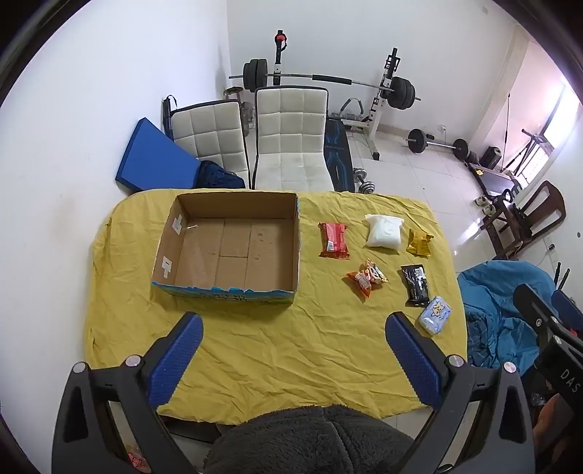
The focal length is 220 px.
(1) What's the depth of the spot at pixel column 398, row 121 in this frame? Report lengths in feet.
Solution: 6.7 ft
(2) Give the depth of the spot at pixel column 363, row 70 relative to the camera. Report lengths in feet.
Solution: 5.0 ft
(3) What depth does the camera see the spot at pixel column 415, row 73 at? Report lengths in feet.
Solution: 4.7 ft
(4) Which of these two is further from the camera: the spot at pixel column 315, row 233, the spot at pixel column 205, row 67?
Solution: The spot at pixel column 205, row 67
